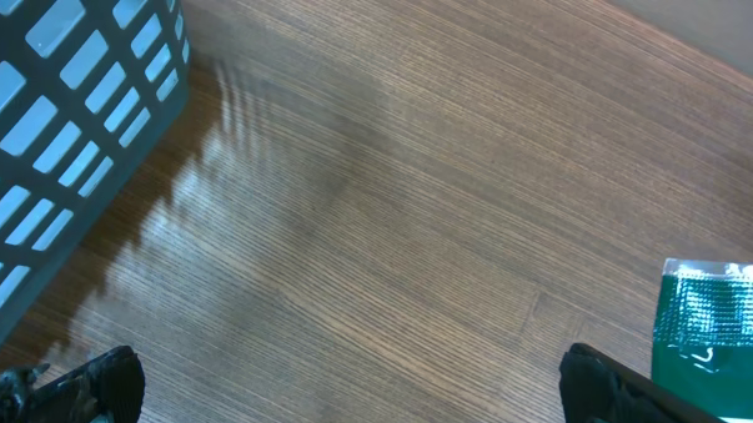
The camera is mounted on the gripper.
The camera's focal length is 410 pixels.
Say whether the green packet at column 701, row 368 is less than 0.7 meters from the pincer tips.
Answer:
yes
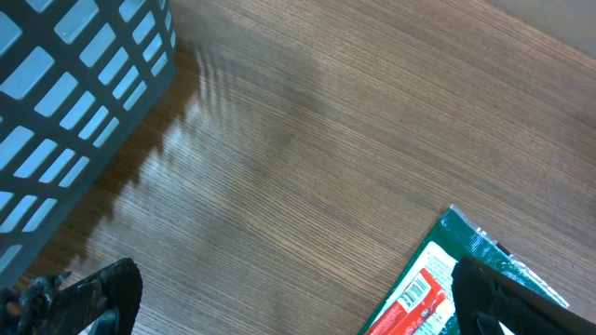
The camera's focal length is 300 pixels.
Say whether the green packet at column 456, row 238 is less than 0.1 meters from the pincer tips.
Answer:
no
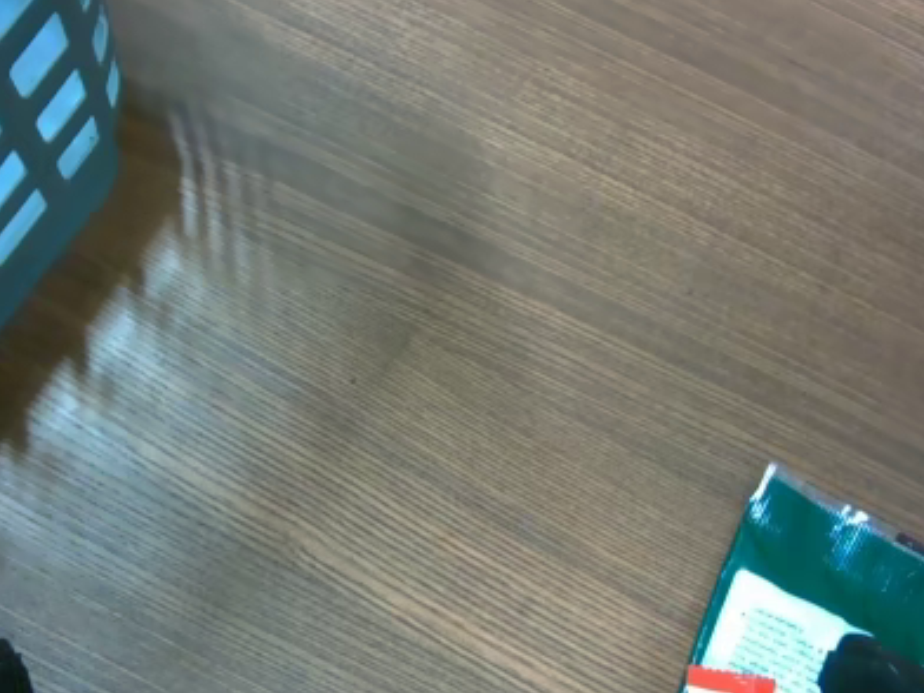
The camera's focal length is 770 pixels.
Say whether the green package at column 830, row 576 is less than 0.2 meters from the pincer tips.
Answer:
no
